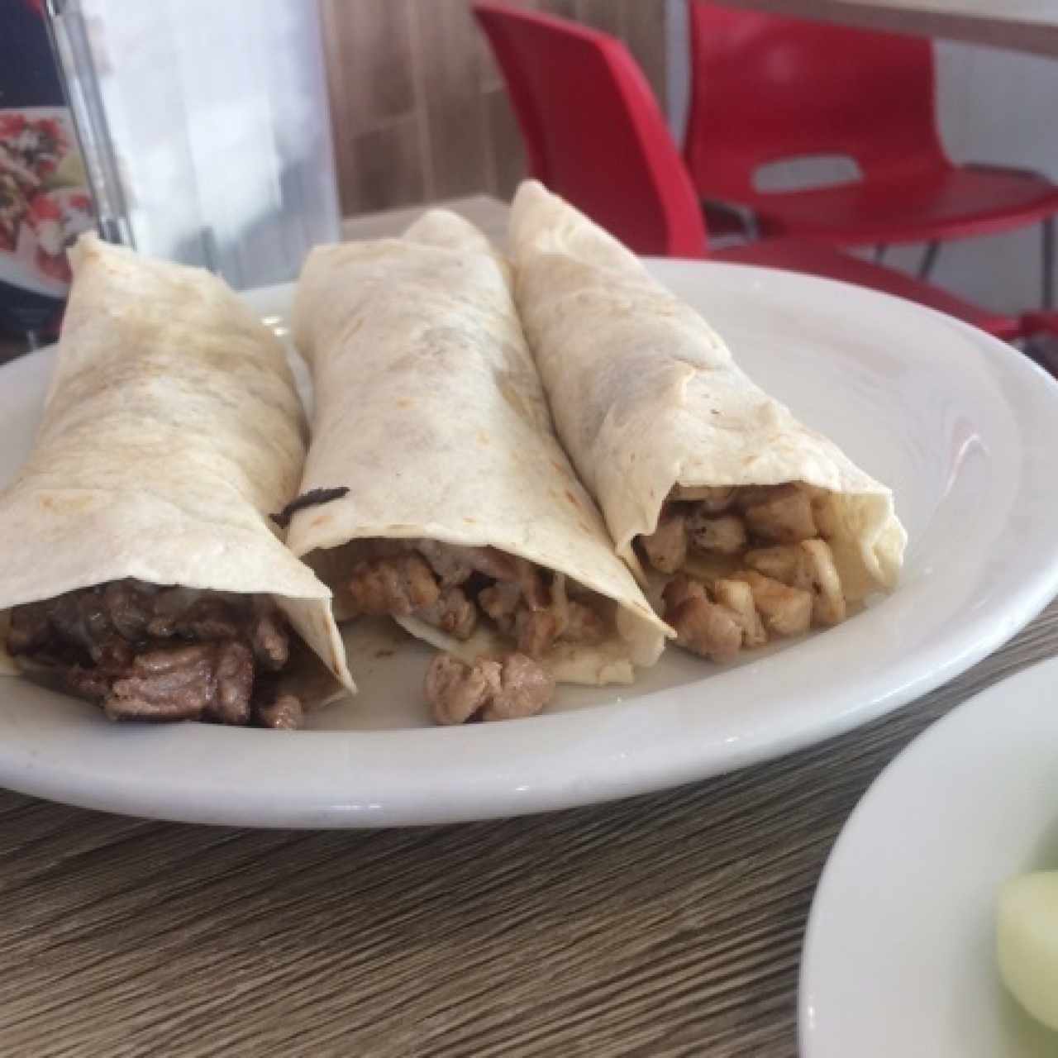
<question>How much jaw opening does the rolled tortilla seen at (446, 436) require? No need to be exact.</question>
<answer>3 in</answer>
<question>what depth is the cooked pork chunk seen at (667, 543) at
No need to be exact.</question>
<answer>18 in</answer>
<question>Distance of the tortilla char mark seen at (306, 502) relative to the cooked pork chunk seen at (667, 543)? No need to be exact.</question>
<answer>3 in</answer>
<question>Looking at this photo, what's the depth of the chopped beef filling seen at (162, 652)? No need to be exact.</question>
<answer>16 in</answer>
